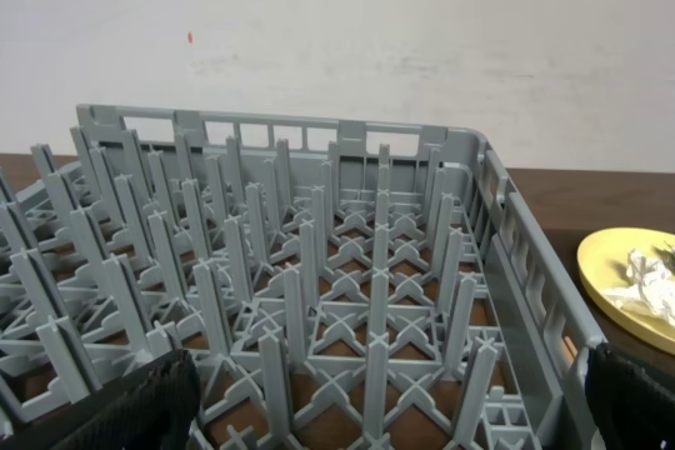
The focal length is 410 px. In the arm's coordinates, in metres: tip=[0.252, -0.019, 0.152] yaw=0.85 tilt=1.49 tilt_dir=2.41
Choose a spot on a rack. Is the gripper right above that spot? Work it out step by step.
Rack: at (360, 275)
Spot straight below the gripper: below the picture
Gap right in the picture ≈ -0.009 m
Gap up in the picture ≈ 0.218 m
Picture right, in the arm's axes = (cos(yaw), sin(yaw)) = (cos(0.85), sin(0.85)) = (0.660, 0.751)
Picture up, in the arm's axes = (-sin(yaw), cos(yaw)) = (-0.751, 0.660)
Move = gap right × picture right + gap up × picture up = -0.009 × (0.660, 0.751) + 0.218 × (-0.751, 0.660) = (-0.170, 0.137) m
Goal = tip + move = (0.252, -0.019) + (-0.170, 0.137) = (0.082, 0.118) m
Length of the move = √((-0.170)² + 0.137²) = 0.218 m
Lined up (within 0.02 m)? 0.218 ≥ 0.02, so no
